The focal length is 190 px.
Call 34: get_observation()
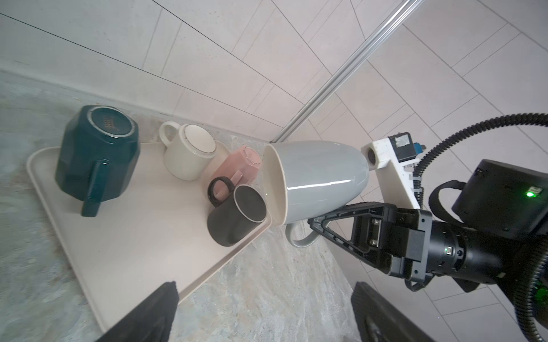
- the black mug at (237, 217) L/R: Left
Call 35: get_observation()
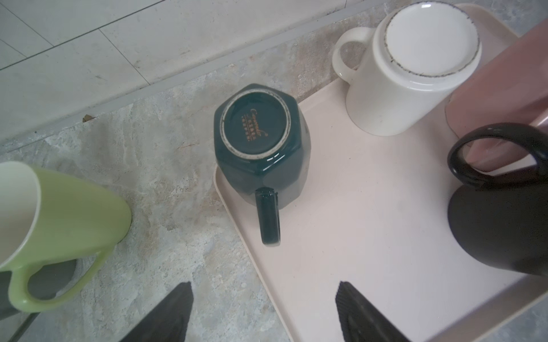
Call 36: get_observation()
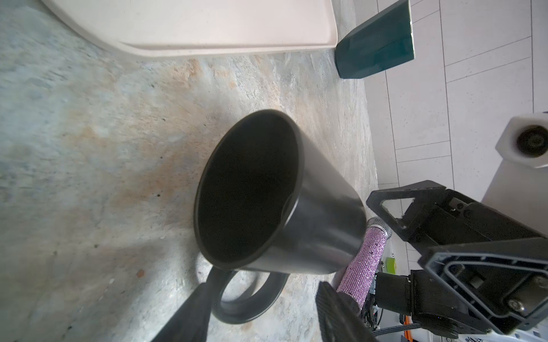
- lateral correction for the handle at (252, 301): Left
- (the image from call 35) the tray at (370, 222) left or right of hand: Right
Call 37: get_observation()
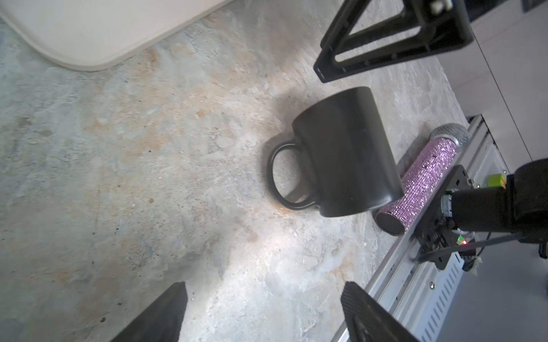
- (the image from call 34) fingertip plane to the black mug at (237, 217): 0.205 m
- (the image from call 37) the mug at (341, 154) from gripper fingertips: 0.127 m
